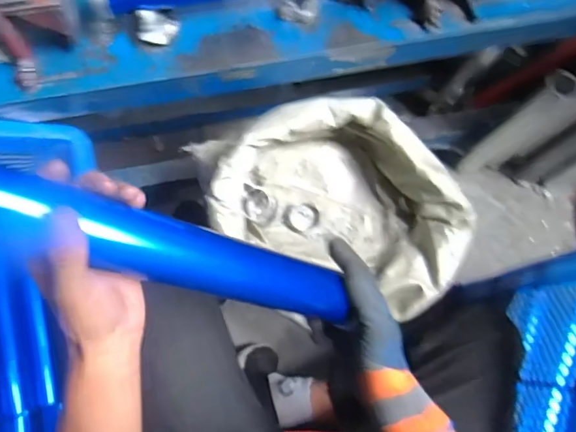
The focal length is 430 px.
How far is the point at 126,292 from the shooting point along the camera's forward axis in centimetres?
31.4

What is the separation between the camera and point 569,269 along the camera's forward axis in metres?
0.679

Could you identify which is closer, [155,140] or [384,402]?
[384,402]

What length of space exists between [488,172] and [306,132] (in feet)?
1.931

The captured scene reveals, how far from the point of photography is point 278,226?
76.1 cm

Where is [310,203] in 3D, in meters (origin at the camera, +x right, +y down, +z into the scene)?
(0.038, -0.023, 0.775)

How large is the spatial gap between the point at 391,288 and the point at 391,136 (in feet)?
0.768

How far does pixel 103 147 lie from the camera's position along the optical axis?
1049 millimetres

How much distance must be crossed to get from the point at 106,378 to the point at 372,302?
0.239 meters

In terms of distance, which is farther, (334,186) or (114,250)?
(334,186)

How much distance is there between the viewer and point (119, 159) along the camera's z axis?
1.083 m

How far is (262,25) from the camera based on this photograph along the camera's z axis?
1.998ft

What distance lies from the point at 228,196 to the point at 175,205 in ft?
1.032

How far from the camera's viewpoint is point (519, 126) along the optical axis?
37.08 inches

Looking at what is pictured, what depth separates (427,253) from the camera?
2.206 feet

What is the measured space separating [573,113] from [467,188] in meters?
0.312

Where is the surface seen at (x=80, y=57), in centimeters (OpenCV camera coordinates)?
(-28.2, -21.7, 56.3)

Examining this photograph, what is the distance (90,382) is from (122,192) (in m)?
0.134

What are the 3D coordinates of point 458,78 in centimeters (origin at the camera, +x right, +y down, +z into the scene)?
(38.5, -31.3, 101.8)

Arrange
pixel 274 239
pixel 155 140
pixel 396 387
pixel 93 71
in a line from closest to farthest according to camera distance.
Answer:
pixel 396 387 → pixel 93 71 → pixel 274 239 → pixel 155 140

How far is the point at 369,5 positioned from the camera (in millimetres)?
648

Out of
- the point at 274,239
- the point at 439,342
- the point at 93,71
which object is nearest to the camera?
the point at 93,71

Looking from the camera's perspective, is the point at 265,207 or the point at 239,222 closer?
the point at 239,222
